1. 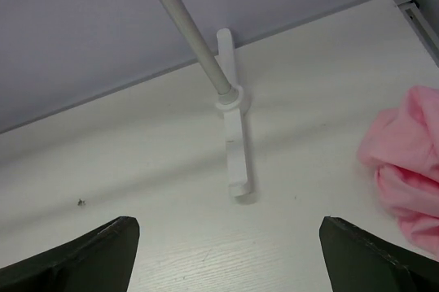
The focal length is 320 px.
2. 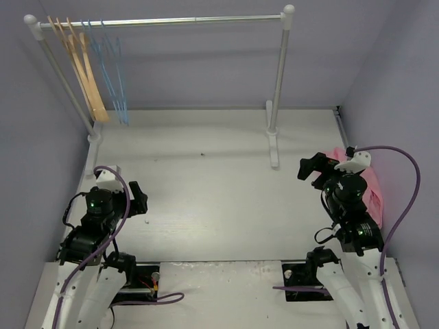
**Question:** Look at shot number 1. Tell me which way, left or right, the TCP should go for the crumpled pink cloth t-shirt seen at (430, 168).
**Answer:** right

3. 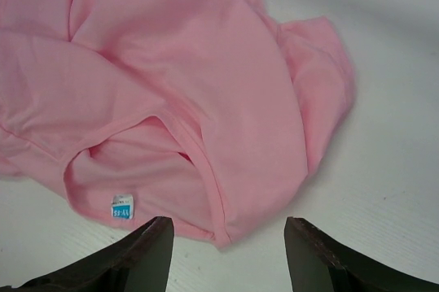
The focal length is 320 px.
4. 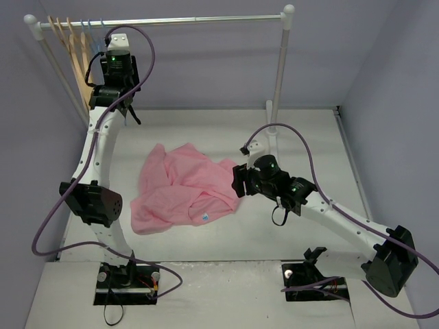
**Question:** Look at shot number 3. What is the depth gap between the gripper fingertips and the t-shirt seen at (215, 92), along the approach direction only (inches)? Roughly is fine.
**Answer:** 7in

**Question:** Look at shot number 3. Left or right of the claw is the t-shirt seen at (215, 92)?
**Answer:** left

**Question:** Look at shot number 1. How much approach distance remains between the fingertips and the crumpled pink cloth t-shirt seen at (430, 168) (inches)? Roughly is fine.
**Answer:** 6in

